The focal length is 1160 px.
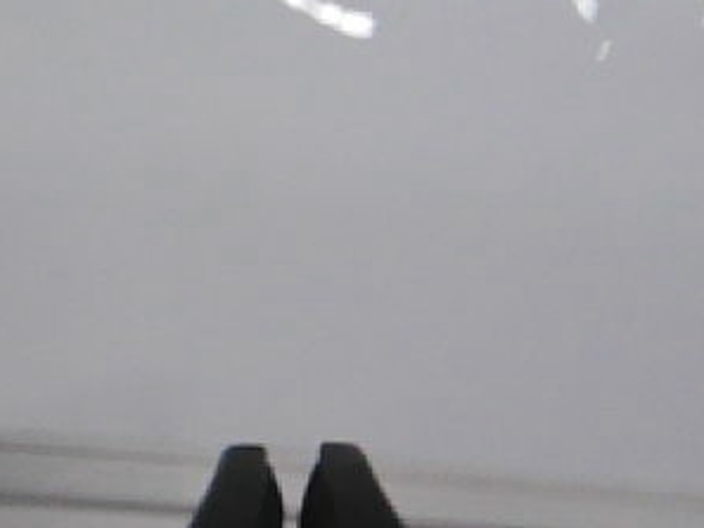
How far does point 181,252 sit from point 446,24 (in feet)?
0.218

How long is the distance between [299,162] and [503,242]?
1.61 inches

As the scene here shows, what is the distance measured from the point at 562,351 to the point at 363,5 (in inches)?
2.91

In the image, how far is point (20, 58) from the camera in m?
0.201

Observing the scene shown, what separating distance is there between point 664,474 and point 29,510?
11.4 centimetres

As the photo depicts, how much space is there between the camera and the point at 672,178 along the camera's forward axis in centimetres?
22.7

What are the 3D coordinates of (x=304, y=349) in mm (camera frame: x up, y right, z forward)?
(-15, -8, 207)

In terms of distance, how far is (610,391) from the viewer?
0.220 m

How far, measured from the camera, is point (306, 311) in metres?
0.208

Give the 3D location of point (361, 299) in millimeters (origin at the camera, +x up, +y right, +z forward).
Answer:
(-6, 2, 211)

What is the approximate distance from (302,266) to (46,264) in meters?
0.045

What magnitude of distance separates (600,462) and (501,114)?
0.067m

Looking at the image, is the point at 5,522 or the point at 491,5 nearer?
the point at 5,522

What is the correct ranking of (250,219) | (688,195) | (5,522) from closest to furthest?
(5,522) < (250,219) < (688,195)

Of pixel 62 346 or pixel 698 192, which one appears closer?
pixel 62 346

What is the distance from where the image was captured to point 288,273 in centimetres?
20.8

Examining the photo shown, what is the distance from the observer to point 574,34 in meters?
0.226

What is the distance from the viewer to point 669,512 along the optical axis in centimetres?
21.8

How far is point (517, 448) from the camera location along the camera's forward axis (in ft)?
0.704

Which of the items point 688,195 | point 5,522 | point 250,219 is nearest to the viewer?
point 5,522

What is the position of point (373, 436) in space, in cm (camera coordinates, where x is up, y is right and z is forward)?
(-3.0, 0.4, 20.9)

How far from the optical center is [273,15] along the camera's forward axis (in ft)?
0.696

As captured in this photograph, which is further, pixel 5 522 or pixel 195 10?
pixel 195 10
